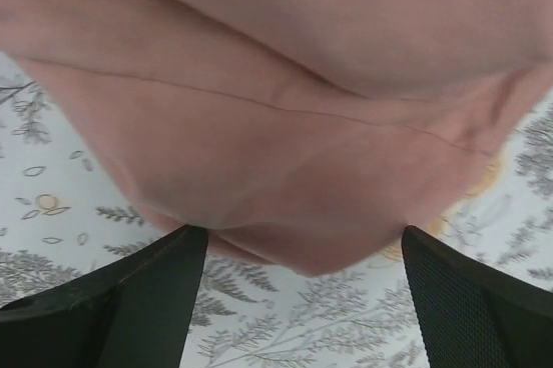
How far am I from the pink cloth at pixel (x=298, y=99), measured at the fingertips, in inches?
2.0 inches
